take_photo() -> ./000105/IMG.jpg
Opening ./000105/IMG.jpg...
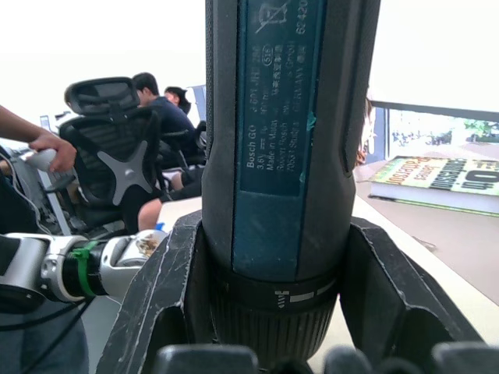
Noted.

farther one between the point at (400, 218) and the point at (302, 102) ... point at (400, 218)
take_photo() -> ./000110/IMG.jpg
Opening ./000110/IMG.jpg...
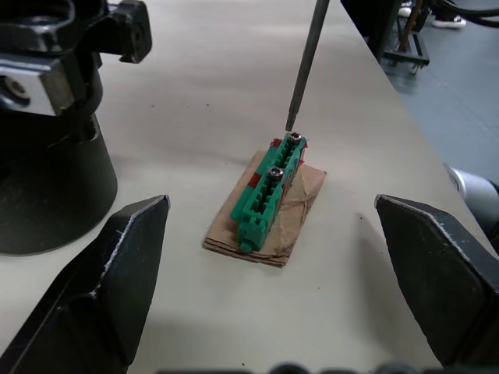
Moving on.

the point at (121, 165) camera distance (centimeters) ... 12.0
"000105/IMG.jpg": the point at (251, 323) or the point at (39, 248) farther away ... point at (39, 248)
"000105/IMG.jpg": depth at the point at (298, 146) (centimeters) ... 6.1
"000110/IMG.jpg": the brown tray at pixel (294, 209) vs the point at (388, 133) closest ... brown tray at pixel (294, 209)
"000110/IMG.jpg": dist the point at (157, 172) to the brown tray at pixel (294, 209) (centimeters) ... 5.5
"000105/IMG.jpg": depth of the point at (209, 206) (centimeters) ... 7.1
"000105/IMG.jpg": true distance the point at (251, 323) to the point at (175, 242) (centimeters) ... 2.8
